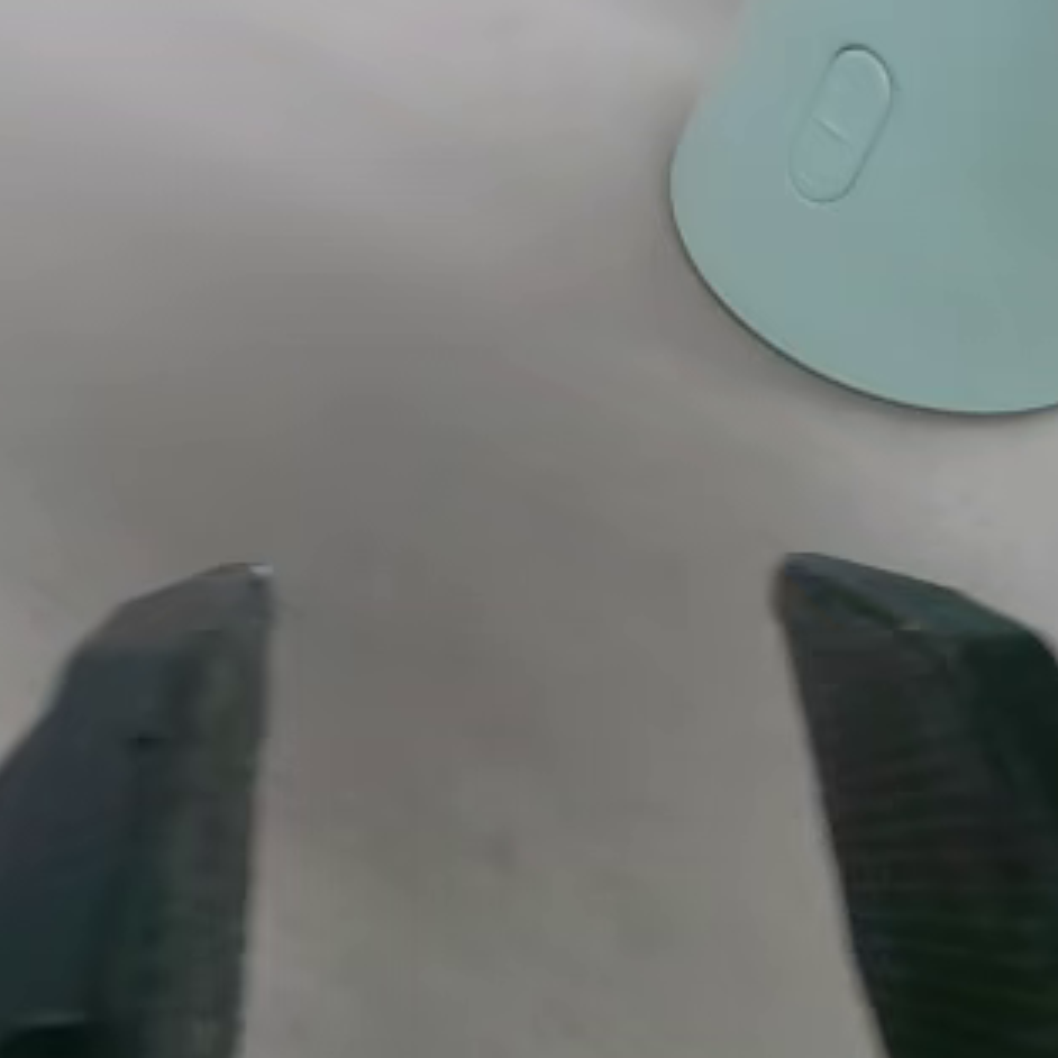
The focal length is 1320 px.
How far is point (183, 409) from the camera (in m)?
0.173
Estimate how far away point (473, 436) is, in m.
0.176
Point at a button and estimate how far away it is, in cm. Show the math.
Position in the image: (854, 116)
Edges: (804, 197), (875, 56)
Span in pixels = √((875 − 804)² + (197 − 56)²) = 158 px
Physical span ≈ 2.0 cm
Distance from the camera = focal length × physical span / span in pixels = 1320 × 2.0 / 158 = 16.7 cm
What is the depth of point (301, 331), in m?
0.183
